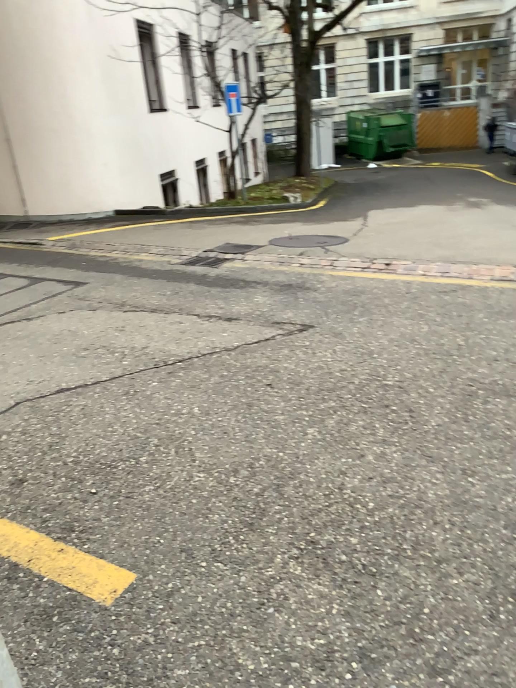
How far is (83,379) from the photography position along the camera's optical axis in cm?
352

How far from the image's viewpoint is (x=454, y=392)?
3.10 m

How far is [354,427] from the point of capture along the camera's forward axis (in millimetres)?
2822

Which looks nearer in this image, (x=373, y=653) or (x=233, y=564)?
(x=373, y=653)

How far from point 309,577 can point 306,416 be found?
1094 mm

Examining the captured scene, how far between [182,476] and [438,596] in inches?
45.9

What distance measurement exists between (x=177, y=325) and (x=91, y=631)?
276 centimetres

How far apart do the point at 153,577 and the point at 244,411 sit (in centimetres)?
119

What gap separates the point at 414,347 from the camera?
372 centimetres

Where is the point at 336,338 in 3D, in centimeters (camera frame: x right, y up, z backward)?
(55, -1, -392)

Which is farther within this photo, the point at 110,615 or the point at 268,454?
the point at 268,454

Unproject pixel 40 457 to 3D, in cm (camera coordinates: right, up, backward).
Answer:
(-104, -58, -273)

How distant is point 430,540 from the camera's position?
2.06 m

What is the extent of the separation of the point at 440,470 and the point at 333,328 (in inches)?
70.8

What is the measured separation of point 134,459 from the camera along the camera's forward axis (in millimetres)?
2660

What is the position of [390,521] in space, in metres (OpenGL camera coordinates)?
(0.51, -0.71, -2.17)

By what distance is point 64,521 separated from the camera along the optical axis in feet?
7.47

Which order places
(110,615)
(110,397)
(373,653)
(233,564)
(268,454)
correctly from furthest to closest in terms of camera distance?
1. (110,397)
2. (268,454)
3. (233,564)
4. (110,615)
5. (373,653)

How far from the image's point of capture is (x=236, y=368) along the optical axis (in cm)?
355

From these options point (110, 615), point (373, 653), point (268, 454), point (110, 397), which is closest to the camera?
point (373, 653)

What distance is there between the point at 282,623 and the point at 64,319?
3381 mm

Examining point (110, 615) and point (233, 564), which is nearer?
point (110, 615)

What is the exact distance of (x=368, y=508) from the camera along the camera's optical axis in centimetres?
225
